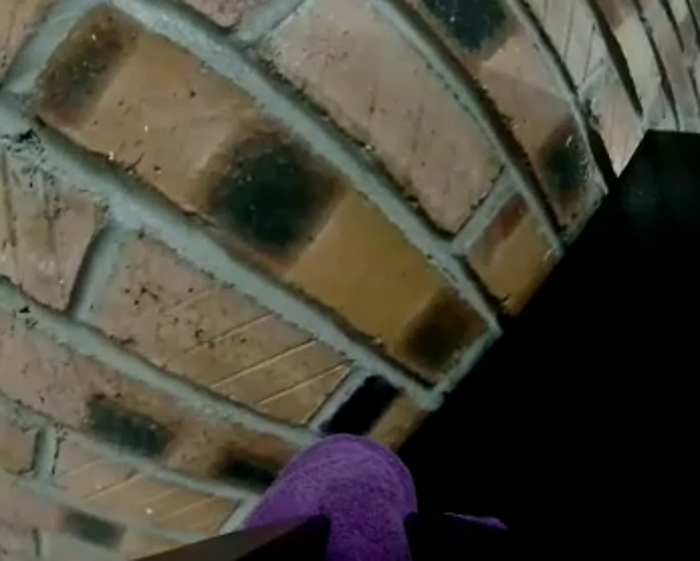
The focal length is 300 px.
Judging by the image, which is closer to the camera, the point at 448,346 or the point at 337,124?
the point at 337,124

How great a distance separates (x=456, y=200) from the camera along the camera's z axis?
0.444ft

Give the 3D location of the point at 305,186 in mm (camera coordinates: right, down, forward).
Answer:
(-17, -36, 116)

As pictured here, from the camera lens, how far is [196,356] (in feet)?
0.395

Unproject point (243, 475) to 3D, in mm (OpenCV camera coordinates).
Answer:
(-62, 107, 143)

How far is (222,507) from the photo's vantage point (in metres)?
0.146

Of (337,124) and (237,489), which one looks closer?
(337,124)

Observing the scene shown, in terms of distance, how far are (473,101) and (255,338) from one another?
13.9cm

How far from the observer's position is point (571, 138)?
14.3 cm

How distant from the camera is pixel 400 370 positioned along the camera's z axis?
15.2 centimetres

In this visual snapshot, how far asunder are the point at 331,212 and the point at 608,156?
0.175m

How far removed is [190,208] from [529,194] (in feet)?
0.506

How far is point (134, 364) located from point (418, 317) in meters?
0.133

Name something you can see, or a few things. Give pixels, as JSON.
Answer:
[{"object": "cloth", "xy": [345, 505]}]

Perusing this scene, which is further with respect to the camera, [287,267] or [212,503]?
[212,503]

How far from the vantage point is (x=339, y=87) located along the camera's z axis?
110mm

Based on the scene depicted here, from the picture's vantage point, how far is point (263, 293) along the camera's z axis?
0.122 meters

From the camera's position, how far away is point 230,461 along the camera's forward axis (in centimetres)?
13.9
